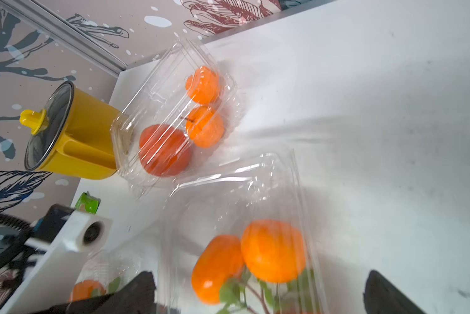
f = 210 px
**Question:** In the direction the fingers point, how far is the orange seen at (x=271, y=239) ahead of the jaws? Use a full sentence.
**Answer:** Counting only the direction the gripper points, the orange seen at (x=271, y=239) is ahead of the jaw tips by 7.7cm.

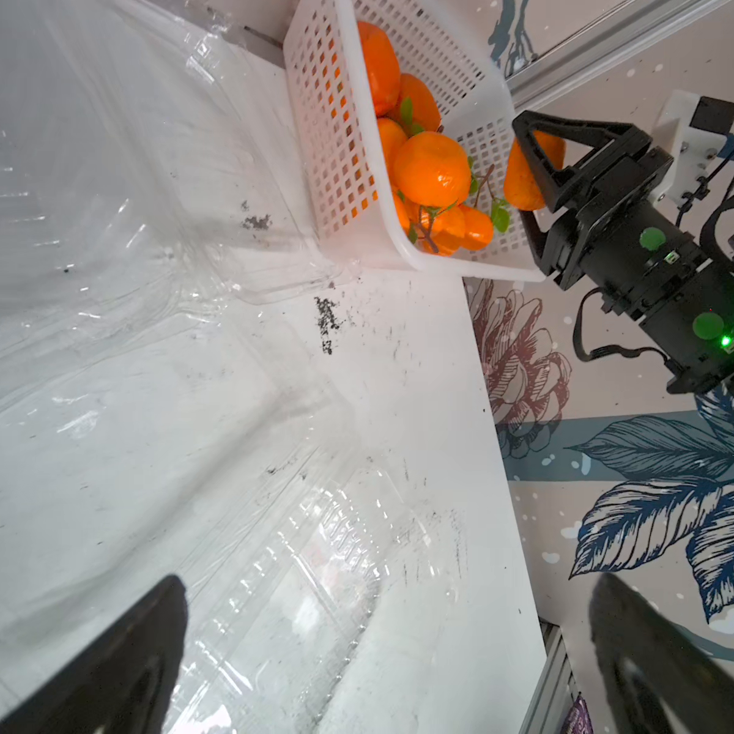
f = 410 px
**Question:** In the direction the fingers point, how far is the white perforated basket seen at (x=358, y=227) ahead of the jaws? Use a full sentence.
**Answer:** Counting only the direction the gripper points, the white perforated basket seen at (x=358, y=227) is ahead of the jaw tips by 26.1cm.

